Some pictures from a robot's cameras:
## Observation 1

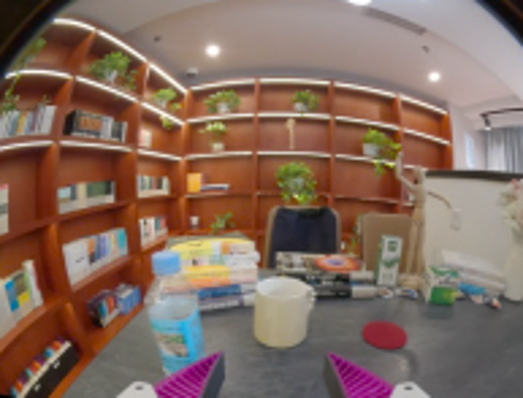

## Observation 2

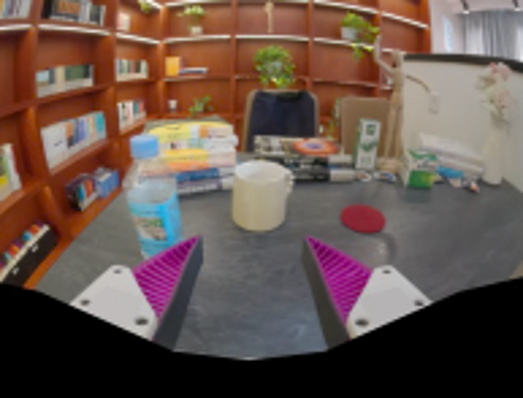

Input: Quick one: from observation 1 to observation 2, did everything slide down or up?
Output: up
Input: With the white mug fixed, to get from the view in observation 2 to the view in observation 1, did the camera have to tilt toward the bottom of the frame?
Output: no
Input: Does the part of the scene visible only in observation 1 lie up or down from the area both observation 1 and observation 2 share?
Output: up
